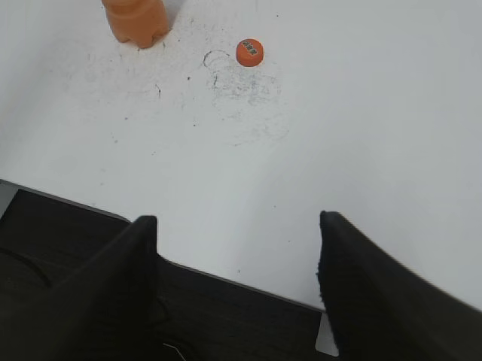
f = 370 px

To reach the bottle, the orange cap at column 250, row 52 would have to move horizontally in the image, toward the left.
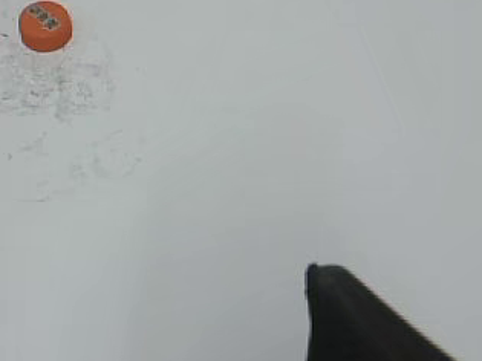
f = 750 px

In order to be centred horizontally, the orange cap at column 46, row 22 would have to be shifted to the right.
